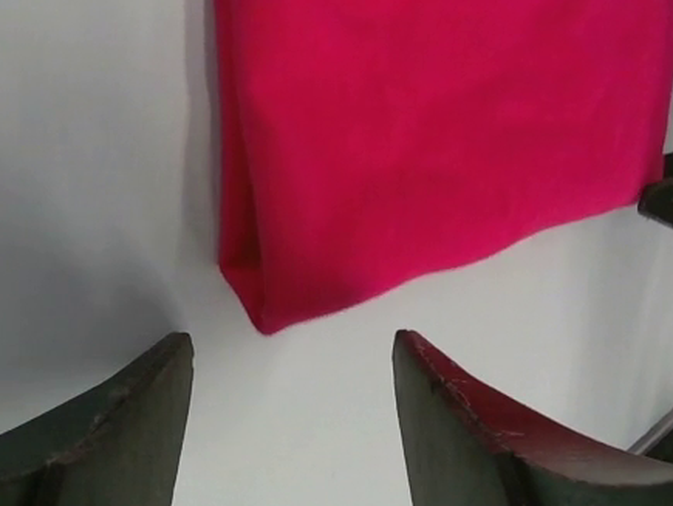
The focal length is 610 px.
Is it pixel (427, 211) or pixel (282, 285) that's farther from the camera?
pixel (427, 211)
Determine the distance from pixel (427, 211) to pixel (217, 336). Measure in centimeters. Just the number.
7
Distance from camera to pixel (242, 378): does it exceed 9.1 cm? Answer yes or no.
Yes.
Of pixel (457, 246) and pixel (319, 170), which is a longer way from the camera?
pixel (457, 246)
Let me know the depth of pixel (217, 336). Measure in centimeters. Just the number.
16
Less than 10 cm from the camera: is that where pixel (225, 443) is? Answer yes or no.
No.
